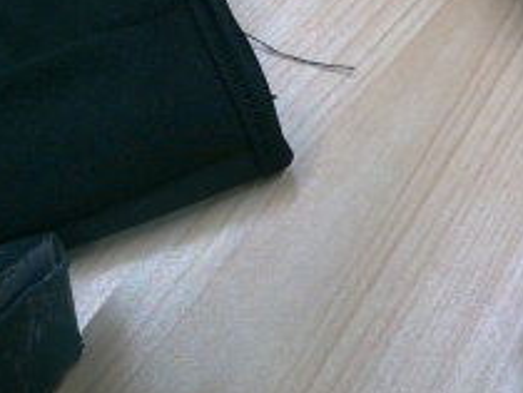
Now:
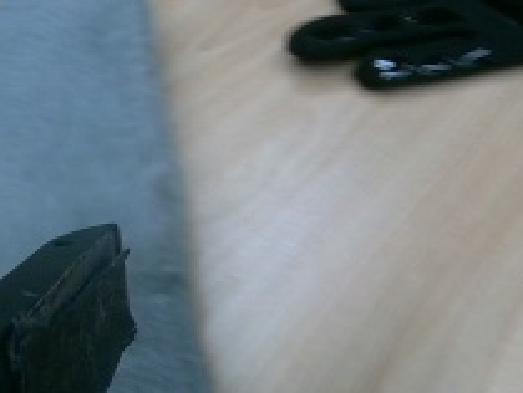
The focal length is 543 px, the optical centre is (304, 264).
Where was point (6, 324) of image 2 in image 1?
on the gripper
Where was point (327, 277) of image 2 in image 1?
out of view
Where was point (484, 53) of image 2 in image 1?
out of view
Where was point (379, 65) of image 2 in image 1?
out of view
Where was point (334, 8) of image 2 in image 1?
out of view
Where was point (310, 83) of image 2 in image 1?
out of view
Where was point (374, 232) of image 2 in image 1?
out of view
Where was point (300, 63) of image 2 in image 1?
out of view
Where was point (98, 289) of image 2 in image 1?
on the gripper
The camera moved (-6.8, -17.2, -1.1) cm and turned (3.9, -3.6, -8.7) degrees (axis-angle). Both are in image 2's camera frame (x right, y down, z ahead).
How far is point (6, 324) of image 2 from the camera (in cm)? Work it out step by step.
Match in image 1: it moves with the camera, so can't triangulate
Depth ≈ 6.8 cm
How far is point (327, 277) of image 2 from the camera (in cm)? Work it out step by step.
Match in image 1: out of view, so can't triangulate
Depth ≈ 19.7 cm
